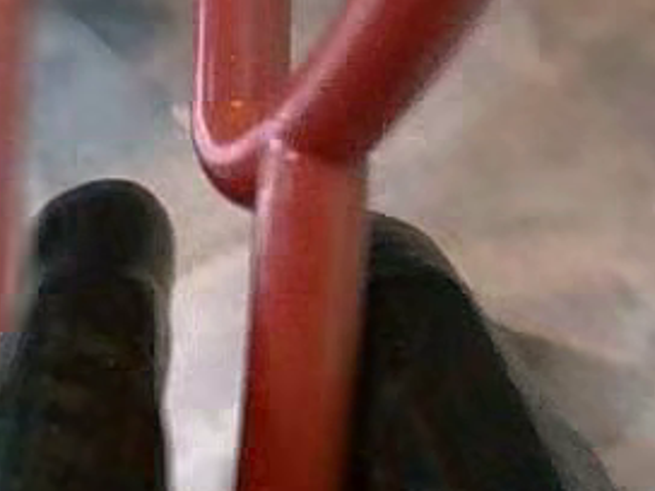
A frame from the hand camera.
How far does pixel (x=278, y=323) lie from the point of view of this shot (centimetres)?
7 centimetres

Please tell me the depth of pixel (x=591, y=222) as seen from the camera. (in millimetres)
790 millimetres

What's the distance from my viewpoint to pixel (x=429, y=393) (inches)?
3 inches

